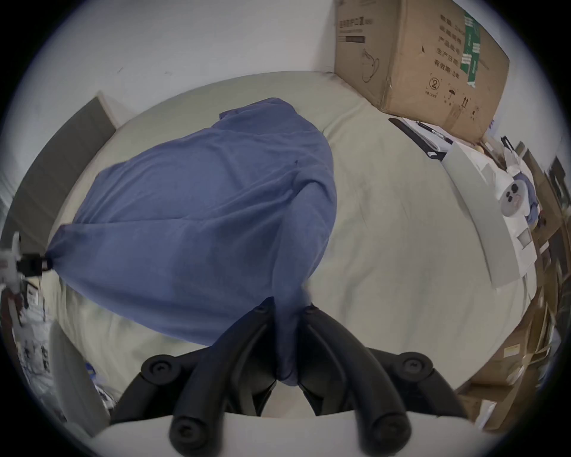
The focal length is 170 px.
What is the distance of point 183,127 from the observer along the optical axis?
0.33m

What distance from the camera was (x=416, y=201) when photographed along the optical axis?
0.625ft

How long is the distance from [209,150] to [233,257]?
0.22 m

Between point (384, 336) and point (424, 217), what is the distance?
16.0cm

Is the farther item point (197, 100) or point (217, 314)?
point (197, 100)

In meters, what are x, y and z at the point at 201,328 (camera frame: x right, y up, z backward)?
(-0.077, -0.092, -0.126)

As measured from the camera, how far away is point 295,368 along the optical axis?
0.255 feet

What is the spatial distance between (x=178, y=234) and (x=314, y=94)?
491 mm

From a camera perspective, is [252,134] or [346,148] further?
[252,134]

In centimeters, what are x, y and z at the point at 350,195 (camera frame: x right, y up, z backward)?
(8.1, 4.1, -19.7)

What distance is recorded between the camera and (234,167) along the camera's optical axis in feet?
0.76

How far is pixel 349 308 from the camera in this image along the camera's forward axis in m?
0.14

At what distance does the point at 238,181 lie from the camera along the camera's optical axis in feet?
0.70

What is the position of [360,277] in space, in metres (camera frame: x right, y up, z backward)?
(0.073, -0.047, -0.150)

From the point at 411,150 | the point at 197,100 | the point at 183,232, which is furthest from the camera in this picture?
the point at 197,100

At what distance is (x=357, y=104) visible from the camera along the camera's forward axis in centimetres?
35.1

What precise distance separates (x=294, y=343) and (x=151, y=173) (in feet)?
1.17

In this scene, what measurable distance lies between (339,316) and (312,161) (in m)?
0.20

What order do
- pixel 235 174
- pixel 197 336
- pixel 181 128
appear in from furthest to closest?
pixel 181 128 → pixel 235 174 → pixel 197 336

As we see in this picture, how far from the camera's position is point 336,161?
228mm

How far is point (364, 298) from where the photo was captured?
140 mm

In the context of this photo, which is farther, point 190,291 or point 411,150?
point 411,150

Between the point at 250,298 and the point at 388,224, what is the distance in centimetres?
17.1
